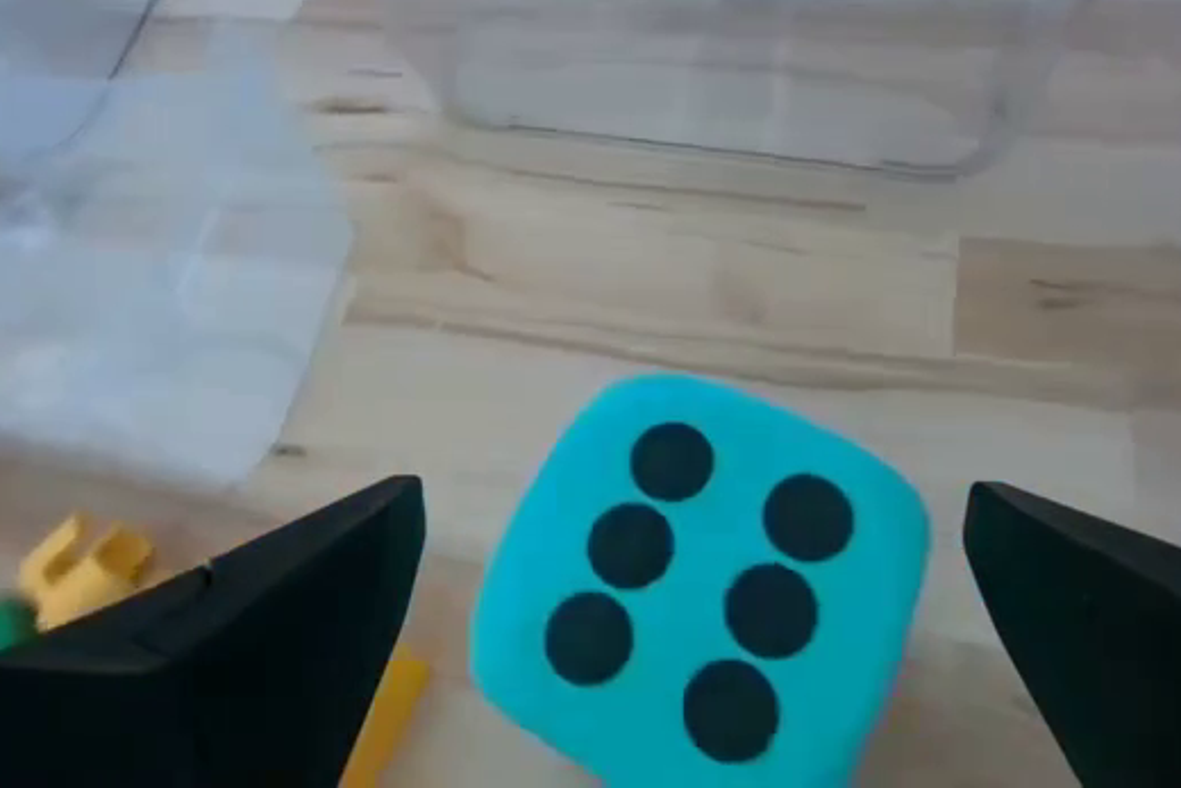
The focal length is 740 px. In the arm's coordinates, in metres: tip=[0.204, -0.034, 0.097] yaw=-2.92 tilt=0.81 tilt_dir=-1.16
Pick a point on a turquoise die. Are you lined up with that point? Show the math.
Turquoise die: at (698, 602)
Going straight down, the gripper lands at: (718, 554)
Offset right in the picture: about -0.004 m
Offset up in the picture: about -0.009 m
Picture right, in the arm's axes = (cos(yaw), sin(yaw)) = (cos(-2.92), sin(-2.92)) = (-0.976, -0.220)
Picture up, in the arm's axes = (-sin(yaw), cos(yaw)) = (0.220, -0.976)
Move = offset right * picture right + offset up * picture up = -0.004 * (-0.976, -0.220) + (-0.009) * (0.220, -0.976) = (0.002, 0.010) m
Target = tip + move = (0.204, -0.034) + (0.002, 0.010) = (0.206, -0.024) m
Distance to move = sqrt(0.002^2 + 0.010^2) = 0.010 m
Lined up (within 0.02 m)? 0.010 < 0.02, so yes
